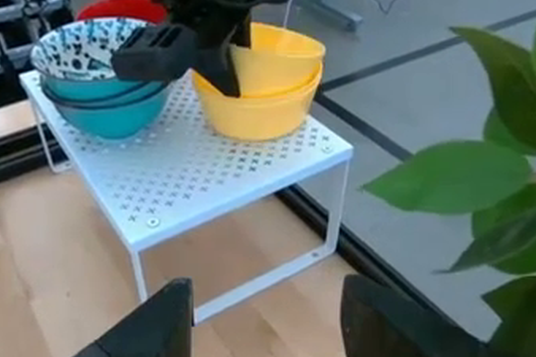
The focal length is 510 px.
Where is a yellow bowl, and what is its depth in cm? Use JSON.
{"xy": [245, 118], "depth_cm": 42.8}
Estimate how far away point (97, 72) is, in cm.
47.2
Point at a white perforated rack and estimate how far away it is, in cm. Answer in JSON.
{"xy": [170, 176], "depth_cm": 43.6}
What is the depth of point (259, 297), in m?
0.509
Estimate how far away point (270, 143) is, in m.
0.465
